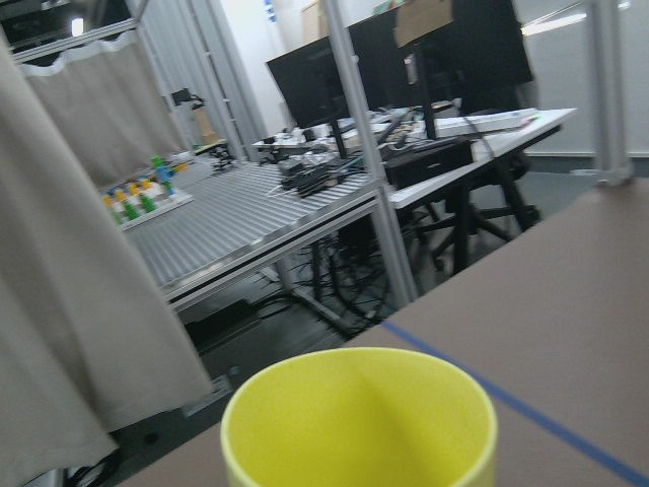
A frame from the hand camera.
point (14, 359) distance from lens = 25.6 inches
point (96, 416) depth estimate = 28.6 inches
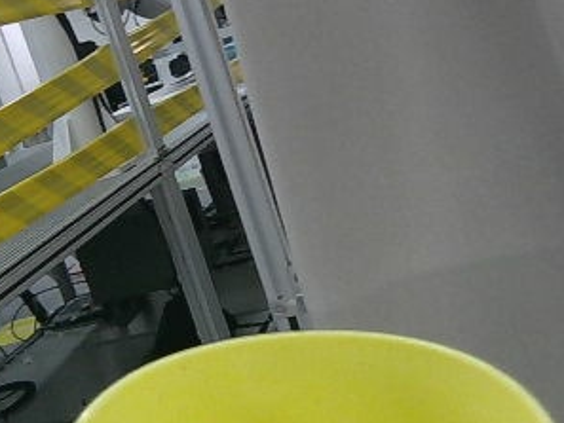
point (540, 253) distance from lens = 32.9 inches
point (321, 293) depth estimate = 34.9 inches
